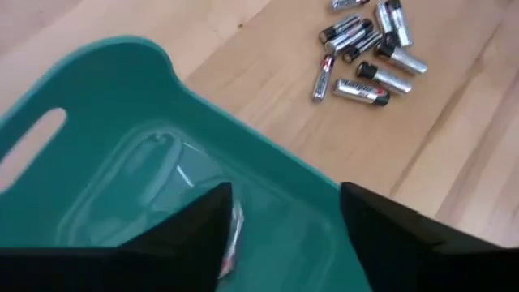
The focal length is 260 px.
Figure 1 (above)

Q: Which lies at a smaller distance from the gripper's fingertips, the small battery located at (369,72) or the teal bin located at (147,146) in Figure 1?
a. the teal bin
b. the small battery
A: a.
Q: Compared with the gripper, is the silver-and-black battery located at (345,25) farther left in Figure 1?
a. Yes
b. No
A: b.
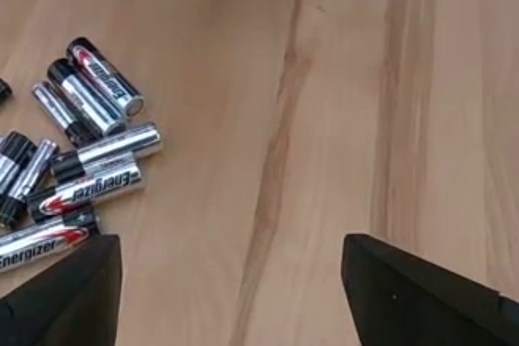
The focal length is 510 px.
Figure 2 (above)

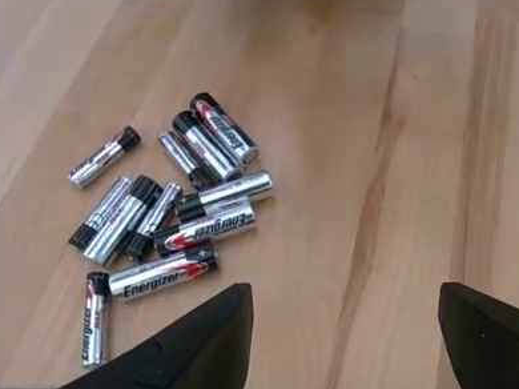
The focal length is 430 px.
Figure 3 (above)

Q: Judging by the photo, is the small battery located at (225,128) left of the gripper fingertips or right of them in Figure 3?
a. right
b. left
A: b.
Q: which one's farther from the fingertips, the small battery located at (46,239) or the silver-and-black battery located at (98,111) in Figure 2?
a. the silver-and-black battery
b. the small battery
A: a.
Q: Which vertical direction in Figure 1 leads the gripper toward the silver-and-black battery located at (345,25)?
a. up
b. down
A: a.
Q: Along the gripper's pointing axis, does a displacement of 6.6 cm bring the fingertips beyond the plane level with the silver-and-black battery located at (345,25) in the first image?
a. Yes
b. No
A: b.
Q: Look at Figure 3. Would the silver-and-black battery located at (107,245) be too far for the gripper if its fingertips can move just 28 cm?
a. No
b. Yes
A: a.
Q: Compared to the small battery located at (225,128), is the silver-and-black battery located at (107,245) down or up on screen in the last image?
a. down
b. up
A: a.
